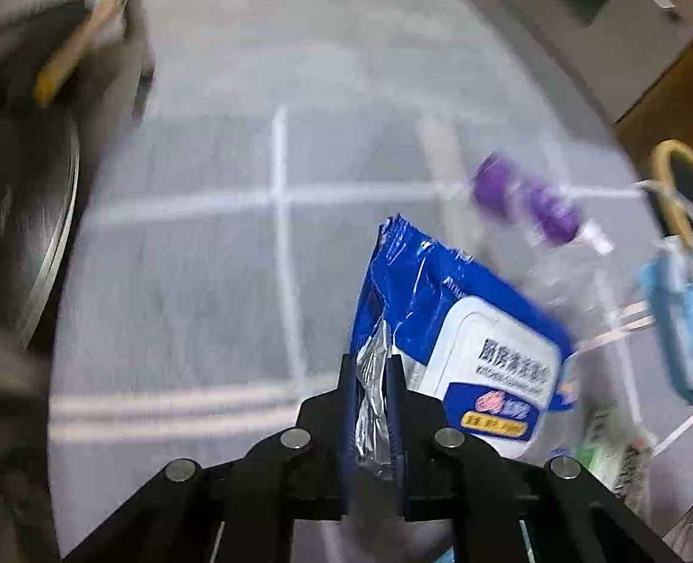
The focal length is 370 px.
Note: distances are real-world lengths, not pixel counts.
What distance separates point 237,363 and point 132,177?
147mm

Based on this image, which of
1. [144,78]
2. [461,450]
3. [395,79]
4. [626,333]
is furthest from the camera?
[395,79]

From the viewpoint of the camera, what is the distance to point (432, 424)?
82 mm

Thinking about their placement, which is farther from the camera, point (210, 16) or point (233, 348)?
point (210, 16)

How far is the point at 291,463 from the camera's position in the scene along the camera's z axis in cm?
7.0

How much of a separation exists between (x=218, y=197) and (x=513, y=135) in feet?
0.849

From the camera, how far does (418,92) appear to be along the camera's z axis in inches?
25.03

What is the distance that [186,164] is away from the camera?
0.746 ft

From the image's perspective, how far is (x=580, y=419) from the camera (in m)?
0.210

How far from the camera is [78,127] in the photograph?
1.174 feet

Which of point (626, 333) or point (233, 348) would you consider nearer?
point (233, 348)

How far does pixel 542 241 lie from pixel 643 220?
0.169 metres

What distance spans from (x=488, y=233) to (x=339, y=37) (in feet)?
2.134

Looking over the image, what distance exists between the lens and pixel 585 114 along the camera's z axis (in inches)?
24.49

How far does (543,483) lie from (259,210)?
0.686ft

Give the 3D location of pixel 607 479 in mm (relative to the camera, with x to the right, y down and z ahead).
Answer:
(179, 139, 182)

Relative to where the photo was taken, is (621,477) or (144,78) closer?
(621,477)

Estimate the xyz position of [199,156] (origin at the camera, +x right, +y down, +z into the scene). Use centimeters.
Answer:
(-10.2, -8.5, 23.1)

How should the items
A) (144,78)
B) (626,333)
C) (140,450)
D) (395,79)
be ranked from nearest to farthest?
(140,450) < (626,333) < (144,78) < (395,79)

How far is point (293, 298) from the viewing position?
209mm

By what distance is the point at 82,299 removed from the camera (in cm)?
18.2

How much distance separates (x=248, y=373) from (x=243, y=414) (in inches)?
0.88

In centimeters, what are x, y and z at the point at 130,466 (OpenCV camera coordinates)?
(-11.8, 9.9, 15.6)
